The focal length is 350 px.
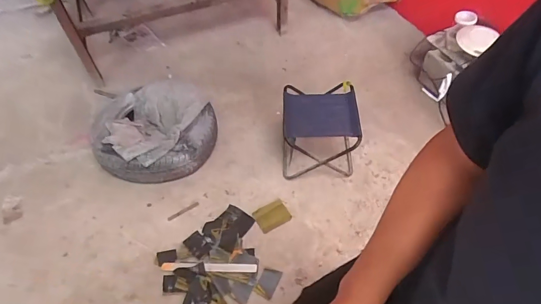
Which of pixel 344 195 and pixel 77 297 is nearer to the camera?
pixel 77 297

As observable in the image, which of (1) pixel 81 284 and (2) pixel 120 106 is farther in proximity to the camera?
(2) pixel 120 106

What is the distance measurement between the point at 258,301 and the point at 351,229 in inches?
17.86

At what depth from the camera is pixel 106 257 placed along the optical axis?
135.4 centimetres

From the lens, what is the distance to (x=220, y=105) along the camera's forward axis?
6.046 feet

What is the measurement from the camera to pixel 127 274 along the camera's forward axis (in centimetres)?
131.5

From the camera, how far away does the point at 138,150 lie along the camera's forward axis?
56.35 inches

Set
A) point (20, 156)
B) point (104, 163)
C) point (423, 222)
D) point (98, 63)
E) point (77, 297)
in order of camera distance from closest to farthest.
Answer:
point (423, 222) → point (77, 297) → point (104, 163) → point (20, 156) → point (98, 63)

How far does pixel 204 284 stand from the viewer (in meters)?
1.289

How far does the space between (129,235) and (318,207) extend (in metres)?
0.784

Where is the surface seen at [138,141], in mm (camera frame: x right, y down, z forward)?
(-551, -45, 1472)

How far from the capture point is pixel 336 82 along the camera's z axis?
2389 mm

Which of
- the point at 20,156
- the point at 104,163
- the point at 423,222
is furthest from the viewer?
the point at 20,156

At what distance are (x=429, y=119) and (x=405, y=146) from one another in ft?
0.938

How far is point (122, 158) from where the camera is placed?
1443 millimetres

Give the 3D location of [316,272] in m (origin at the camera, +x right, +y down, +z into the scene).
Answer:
(0.172, 0.453, 1.332)

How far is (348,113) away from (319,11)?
1.436 m

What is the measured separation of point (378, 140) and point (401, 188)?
140.7 cm

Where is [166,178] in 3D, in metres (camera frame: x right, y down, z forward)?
(-0.455, 0.115, 1.550)

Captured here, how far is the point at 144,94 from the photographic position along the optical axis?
5.441 ft

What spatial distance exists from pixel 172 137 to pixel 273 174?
487 mm

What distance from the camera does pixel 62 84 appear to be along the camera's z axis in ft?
6.080

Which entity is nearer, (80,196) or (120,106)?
(80,196)
